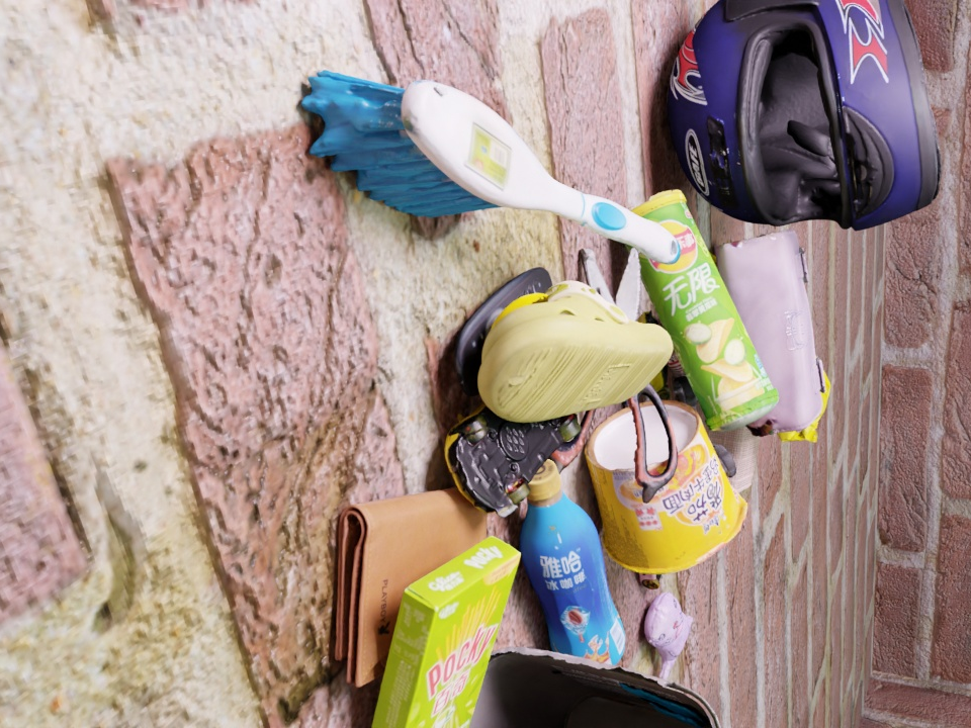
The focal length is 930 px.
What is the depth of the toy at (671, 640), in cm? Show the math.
Edges: (668, 592), (661, 678)
Physical span across the line of sight ~ 9.8 cm
Span in the image = sqrt((668 - 661)**2 + (678 - 592)**2) = 86 px
Depth = focal length * physical span / span in the image = 930 * 9.8 / 86 = 106.0 cm
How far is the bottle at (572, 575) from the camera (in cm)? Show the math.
Edges: (544, 461), (599, 662)
Physical span across the line of sight ~ 17.0 cm
Span in the image = sqrt((599 - 544)**2 + (662 - 461)**2) = 208 px
Depth = focal length * physical span / span in the image = 930 * 17.0 / 208 = 76.0 cm
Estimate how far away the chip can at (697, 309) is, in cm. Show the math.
Edges: (643, 202), (749, 423)
Physical span across the line of sight ~ 22.5 cm
Span in the image = sqrt((749 - 643)**2 + (423 - 202)**2) = 245 px
Depth = focal length * physical span / span in the image = 930 * 22.5 / 245 = 85.4 cm
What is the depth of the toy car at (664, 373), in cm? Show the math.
Edges: (647, 311), (665, 397)
Physical span across the line of sight ~ 8.9 cm
Span in the image = sqrt((665 - 647)**2 + (397 - 311)**2) = 88 px
Depth = focal length * physical span / span in the image = 930 * 8.9 / 88 = 94.1 cm
